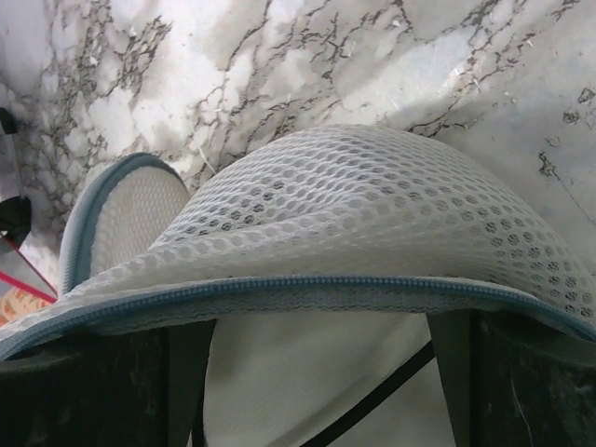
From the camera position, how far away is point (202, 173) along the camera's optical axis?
250 mm

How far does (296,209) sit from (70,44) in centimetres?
27.9

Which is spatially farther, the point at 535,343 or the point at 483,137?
the point at 483,137

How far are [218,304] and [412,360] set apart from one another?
5.00 inches

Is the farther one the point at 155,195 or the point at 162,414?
the point at 155,195

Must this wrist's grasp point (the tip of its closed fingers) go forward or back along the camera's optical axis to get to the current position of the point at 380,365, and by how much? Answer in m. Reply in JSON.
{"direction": "forward", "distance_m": 0.030}

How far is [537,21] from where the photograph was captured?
0.383ft

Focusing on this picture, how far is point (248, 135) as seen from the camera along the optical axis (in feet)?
0.702

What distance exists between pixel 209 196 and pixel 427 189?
60 millimetres

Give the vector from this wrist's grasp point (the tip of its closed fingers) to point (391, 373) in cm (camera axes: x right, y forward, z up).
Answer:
(3.5, 3.2, -5.0)

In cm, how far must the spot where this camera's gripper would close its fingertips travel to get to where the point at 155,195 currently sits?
7.2

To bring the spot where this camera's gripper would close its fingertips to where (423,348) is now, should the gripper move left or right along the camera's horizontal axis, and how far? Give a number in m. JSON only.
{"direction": "right", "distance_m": 0.049}

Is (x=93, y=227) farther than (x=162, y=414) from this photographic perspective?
Yes

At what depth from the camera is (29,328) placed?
0.272ft

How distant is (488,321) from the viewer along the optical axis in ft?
0.290

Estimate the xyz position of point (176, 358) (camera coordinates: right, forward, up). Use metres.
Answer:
(-0.033, 0.112, -0.037)

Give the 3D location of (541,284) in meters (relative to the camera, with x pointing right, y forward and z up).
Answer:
(0.059, 0.092, -0.015)

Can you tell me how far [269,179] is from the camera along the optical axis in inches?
4.37

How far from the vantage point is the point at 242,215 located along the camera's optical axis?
105 millimetres

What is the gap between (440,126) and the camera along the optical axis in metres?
0.147

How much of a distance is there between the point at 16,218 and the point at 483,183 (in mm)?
506

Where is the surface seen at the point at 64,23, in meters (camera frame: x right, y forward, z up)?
(-0.159, 0.292, 0.137)

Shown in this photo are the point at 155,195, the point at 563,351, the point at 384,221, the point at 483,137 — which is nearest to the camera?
the point at 563,351

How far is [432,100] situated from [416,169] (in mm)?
58

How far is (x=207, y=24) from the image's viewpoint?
20.6 centimetres

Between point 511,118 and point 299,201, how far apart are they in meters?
0.083

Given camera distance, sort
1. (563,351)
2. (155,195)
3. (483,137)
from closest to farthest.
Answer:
(563,351) < (483,137) < (155,195)
